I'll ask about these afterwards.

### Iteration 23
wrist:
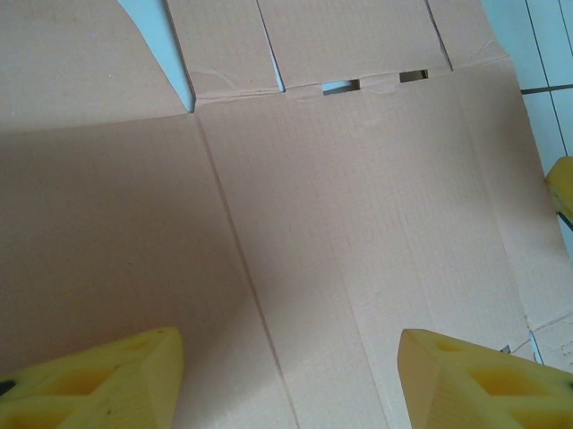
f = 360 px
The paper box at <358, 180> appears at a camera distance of 150 millimetres.

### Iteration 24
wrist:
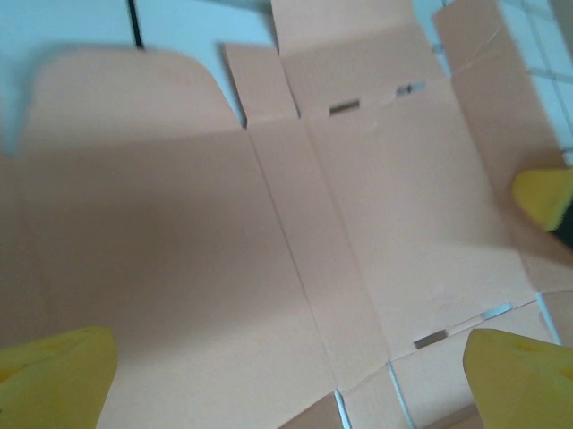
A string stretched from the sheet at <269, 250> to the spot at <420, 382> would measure 121 millimetres.
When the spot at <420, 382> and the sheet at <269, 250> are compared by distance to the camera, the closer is the sheet at <269, 250>.

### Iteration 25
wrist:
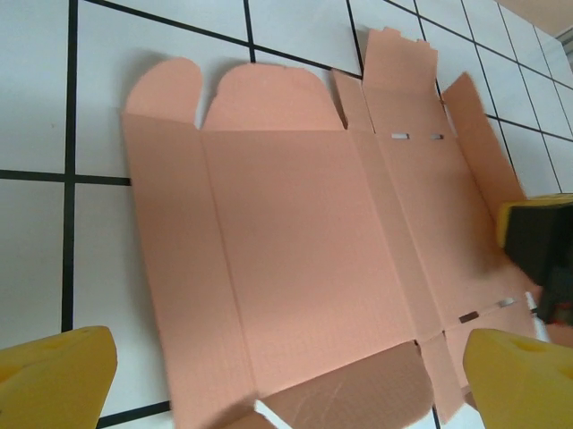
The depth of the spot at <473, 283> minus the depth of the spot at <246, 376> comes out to 106 millimetres.
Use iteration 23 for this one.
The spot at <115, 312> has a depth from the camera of 92 millimetres.
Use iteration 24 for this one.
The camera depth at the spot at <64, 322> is 127 millimetres.
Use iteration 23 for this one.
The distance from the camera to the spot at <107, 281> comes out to 92 millimetres.
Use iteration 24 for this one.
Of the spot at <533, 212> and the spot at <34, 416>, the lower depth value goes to the spot at <34, 416>.
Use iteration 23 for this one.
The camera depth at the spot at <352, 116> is 154 millimetres.
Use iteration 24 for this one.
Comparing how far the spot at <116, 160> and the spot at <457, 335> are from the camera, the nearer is the spot at <116, 160>.
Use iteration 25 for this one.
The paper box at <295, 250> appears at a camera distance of 203 millimetres.
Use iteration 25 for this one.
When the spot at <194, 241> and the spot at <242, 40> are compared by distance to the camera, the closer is the spot at <194, 241>.
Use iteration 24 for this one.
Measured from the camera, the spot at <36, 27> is 148 millimetres away.
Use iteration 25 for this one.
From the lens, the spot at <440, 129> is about 316 millimetres away.
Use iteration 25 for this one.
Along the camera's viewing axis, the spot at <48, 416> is 70 millimetres out.
